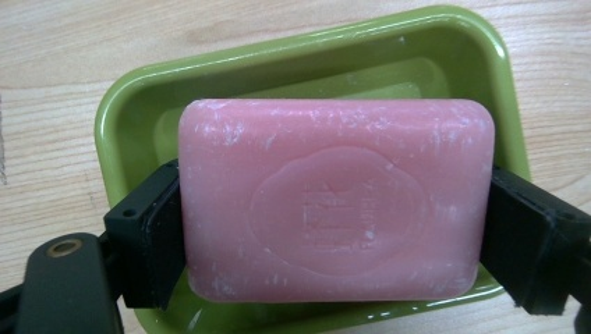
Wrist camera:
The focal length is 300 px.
- How far away does the spot at pixel x=512, y=244 sit from the point where this was shot? Round it.
- 3 in or so.
- What's the distance to the green soap dish located at x=131, y=105 from the camera position? Round it.
- Looks like 4 in.
- Camera-wise, the spot at pixel x=452, y=292 or the spot at pixel x=14, y=98, which is closer?
- Pretty sure it's the spot at pixel x=452, y=292.
- Estimate depth: the spot at pixel x=537, y=150. Round it.
- It's roughly 5 in from the lens.
- Tell me if the spot at pixel x=138, y=28 is farther away than the spot at pixel x=448, y=107. Yes or no?
- Yes.
- The spot at pixel x=201, y=164 is how far from the camera? Round it.
- 3 in from the camera.
- How far apart are the green soap dish located at x=131, y=105 and the spot at pixel x=14, y=98 in real space, point to point? Round it.
- Straight line: 3 in.
